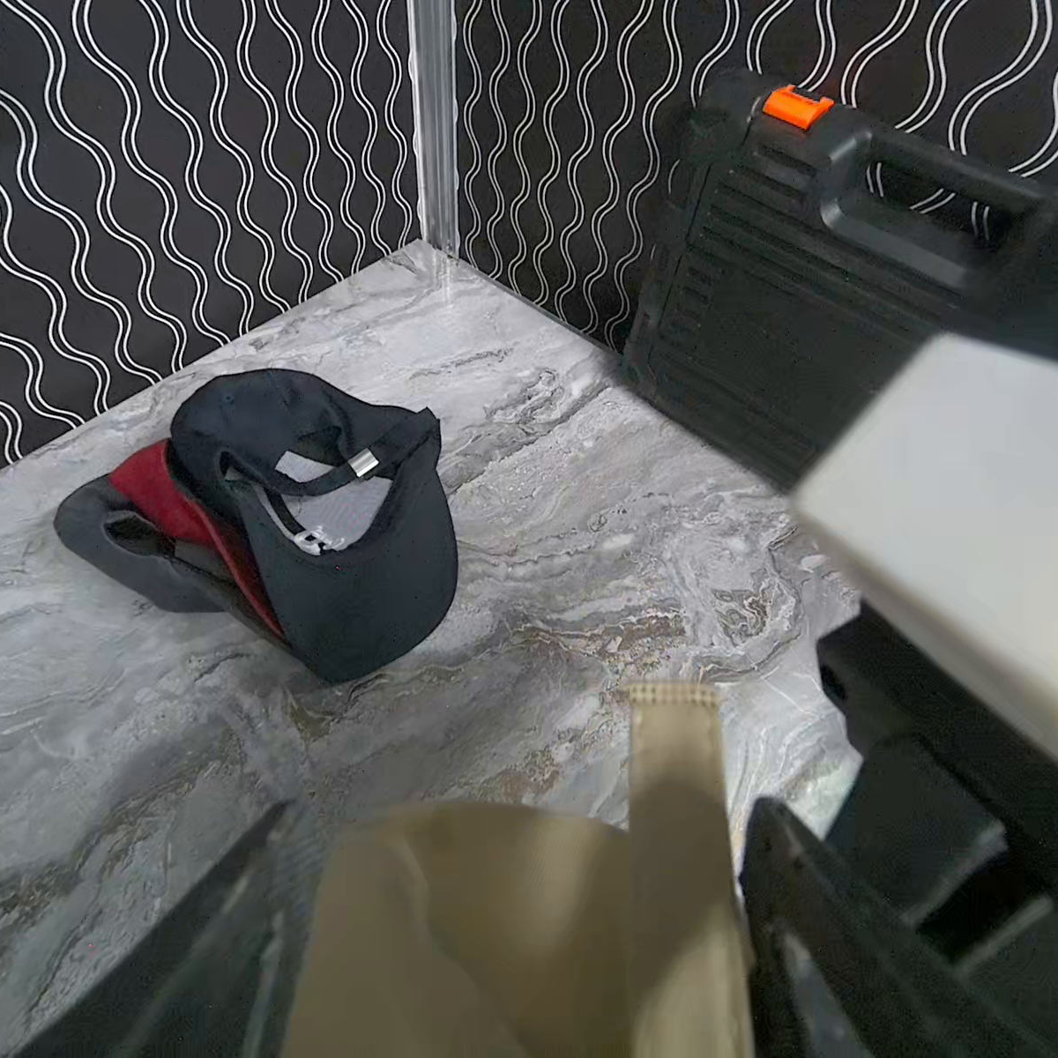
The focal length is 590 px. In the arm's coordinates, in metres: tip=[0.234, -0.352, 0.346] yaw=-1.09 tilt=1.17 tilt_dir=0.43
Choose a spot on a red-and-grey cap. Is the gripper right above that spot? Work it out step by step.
Red-and-grey cap: at (130, 511)
Going straight down, the gripper lands at: (477, 975)
Gap right in the image ≈ -0.258 m
Gap up in the image ≈ 0.241 m
Image right, in the arm's axes = (cos(yaw), sin(yaw)) = (cos(-1.09), sin(-1.09)) = (0.462, -0.887)
Image up, in the arm's axes = (-sin(yaw), cos(yaw)) = (0.887, 0.462)
Move = gap right × image right + gap up × image up = -0.258 × (0.462, -0.887) + 0.241 × (0.887, 0.462) = (0.095, 0.340) m
New position = tip + move = (0.234, -0.352) + (0.095, 0.340) = (0.329, -0.012) m
Length of the move = √(0.095² + 0.340²) = 0.353 m
Lined up (within 0.02 m)? 0.353 ≥ 0.02, so no
